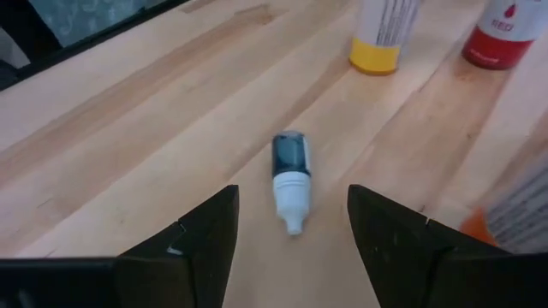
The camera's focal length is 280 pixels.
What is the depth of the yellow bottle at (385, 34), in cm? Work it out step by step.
Actual span ≈ 3.0 cm
Edges: (357, 27), (404, 40)
Span in pixels = √((404 − 357)² + (40 − 27)²) = 49 px
Depth = focal length × actual span ÷ span in pixels = 280 × 3.0 ÷ 49 = 17.1 cm
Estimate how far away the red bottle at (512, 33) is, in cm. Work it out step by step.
Actual span ≈ 3.4 cm
Edges: (481, 16), (531, 44)
Span in pixels = √((531 − 481)² + (44 − 16)²) = 57 px
Depth = focal length × actual span ÷ span in pixels = 280 × 3.4 ÷ 57 = 16.7 cm
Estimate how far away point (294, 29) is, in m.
0.234
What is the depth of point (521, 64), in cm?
19.0
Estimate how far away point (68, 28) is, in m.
1.767
